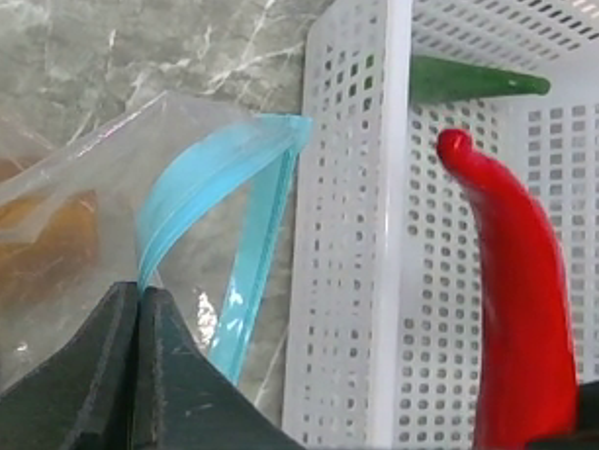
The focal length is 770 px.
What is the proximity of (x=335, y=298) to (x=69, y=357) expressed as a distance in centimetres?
27.0

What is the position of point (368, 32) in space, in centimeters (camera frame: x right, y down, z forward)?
(3.1, -9.0, 36.3)

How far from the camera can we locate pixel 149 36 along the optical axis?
0.375m

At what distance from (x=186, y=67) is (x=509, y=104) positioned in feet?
0.870

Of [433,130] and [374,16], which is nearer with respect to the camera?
[374,16]

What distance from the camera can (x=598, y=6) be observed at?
1.544 ft

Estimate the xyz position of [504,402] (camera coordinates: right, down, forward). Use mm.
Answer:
(66, 58, 267)

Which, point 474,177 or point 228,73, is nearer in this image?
point 474,177

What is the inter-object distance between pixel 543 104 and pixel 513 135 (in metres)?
0.028

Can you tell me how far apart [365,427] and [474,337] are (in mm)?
219

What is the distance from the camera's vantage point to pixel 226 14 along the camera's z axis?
0.409m

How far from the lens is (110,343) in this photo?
0.106 metres

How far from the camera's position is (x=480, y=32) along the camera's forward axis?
1.582 feet

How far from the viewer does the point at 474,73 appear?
0.491 m

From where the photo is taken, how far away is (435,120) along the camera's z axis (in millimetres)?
512

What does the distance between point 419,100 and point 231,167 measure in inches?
13.72

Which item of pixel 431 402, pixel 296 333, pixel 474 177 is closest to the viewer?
pixel 474 177

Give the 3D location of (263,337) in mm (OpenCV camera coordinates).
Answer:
(-20, 60, 411)

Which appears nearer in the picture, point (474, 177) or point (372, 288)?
point (474, 177)

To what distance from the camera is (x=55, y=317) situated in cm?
33.0

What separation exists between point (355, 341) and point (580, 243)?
0.246 m

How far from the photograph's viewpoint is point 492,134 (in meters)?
0.554

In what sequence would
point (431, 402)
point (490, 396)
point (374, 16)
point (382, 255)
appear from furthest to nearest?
1. point (431, 402)
2. point (374, 16)
3. point (382, 255)
4. point (490, 396)
